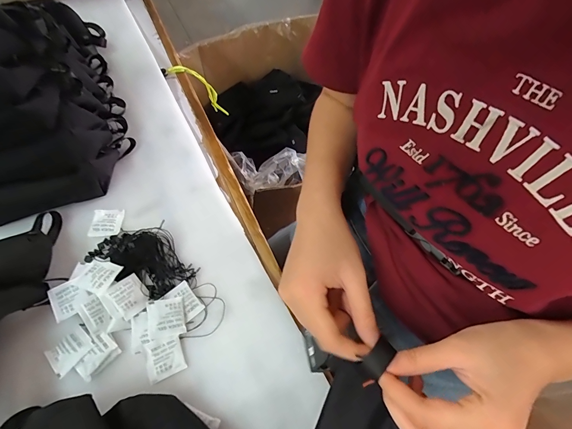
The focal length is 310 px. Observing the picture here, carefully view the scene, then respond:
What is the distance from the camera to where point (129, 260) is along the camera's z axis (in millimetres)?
376

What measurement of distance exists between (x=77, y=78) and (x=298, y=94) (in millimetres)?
726

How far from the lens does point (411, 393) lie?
211 mm

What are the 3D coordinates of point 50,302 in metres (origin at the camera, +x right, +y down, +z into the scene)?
(-0.267, 0.100, 0.354)

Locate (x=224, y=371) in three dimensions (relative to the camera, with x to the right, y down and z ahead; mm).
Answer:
(-66, 168, 334)

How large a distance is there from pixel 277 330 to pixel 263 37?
3.188ft

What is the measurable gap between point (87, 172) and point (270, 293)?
0.291 m

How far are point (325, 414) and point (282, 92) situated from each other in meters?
0.978

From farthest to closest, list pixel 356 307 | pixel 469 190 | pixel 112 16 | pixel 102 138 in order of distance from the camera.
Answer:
pixel 112 16 → pixel 102 138 → pixel 356 307 → pixel 469 190

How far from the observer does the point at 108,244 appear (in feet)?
1.330

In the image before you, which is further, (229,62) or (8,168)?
(229,62)

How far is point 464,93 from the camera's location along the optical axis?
0.208 m

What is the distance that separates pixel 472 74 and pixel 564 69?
46mm

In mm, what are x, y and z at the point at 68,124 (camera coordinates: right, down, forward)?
(-282, -116, 404)

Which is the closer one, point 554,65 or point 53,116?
point 554,65

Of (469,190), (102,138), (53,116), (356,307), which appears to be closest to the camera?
(469,190)

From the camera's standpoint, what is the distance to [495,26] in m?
0.184

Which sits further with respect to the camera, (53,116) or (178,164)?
(178,164)

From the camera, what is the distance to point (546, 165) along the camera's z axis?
185mm

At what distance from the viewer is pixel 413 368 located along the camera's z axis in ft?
0.723

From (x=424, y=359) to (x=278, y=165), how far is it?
0.533 meters

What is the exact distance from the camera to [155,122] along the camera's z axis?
0.505 meters

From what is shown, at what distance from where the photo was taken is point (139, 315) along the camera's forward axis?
0.356 metres
